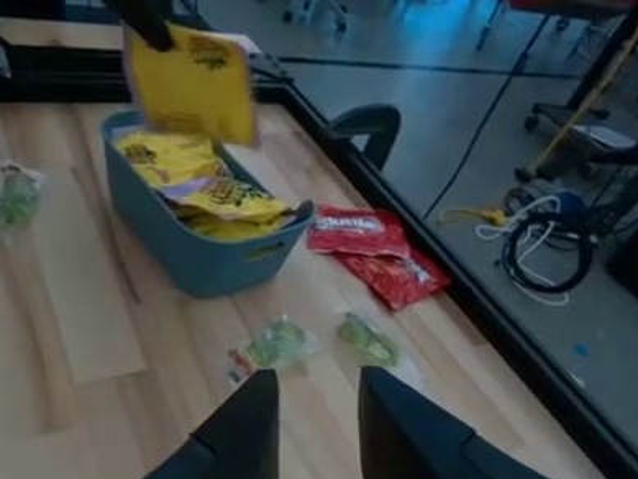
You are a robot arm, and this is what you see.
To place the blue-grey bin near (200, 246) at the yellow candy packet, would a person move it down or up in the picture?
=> up
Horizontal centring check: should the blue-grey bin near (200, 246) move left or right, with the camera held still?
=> right
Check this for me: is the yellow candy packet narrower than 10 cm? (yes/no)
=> yes
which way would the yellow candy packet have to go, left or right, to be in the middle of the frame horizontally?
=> right
